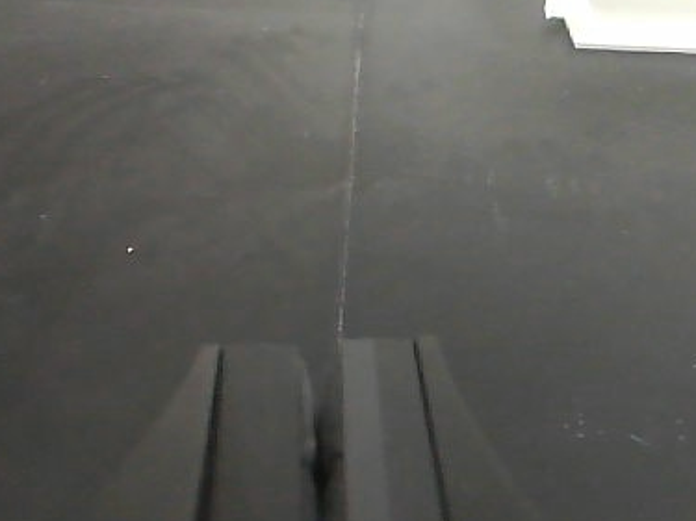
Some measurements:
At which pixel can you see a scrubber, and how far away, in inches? This image doesn't seem to have a scrubber in it.
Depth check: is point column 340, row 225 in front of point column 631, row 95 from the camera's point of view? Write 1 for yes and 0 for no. 1
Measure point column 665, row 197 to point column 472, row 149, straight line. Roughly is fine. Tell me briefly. I get 4 in.
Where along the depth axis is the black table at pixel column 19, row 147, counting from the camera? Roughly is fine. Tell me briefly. Looks like 18 in.
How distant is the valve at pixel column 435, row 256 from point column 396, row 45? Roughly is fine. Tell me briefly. No valve in view, so I can't say.
